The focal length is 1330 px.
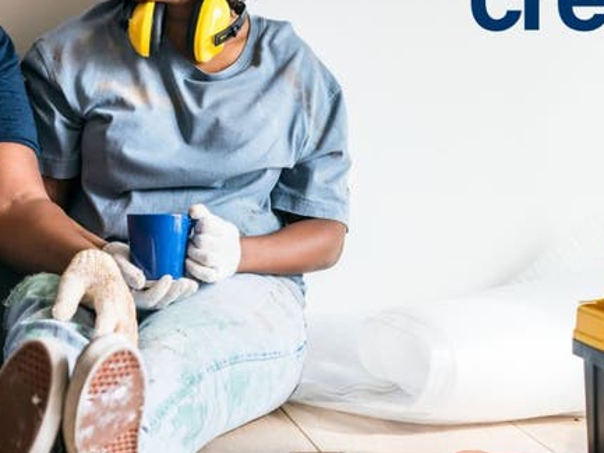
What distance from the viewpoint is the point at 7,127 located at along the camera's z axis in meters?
2.31

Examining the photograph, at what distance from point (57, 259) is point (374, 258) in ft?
2.96

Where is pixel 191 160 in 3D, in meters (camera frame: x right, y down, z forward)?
(-0.20, -0.12, 2.42)

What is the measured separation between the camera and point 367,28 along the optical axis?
281cm

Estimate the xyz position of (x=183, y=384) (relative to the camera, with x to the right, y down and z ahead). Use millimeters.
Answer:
(-180, 240, 2011)

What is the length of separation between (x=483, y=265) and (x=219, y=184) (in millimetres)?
736

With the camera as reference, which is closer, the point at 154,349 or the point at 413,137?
the point at 154,349

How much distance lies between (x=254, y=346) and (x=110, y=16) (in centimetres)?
73

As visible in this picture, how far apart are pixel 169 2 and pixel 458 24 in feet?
2.31

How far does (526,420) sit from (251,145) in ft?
2.35

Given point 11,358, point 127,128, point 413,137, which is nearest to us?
point 11,358

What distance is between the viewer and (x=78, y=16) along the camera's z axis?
2543 millimetres

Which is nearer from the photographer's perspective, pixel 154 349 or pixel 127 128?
pixel 154 349

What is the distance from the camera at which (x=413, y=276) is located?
114 inches

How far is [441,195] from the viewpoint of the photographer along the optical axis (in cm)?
289

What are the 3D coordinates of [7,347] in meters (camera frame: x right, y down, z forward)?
(-0.45, 0.19, 2.02)

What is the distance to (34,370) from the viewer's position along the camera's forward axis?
1.60 metres

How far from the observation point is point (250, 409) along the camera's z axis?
2.24 meters

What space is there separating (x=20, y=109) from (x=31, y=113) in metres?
0.04

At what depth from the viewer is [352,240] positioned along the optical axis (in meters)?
2.85

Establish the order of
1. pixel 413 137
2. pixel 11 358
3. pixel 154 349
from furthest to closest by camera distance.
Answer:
pixel 413 137 → pixel 154 349 → pixel 11 358

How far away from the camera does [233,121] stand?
7.96ft
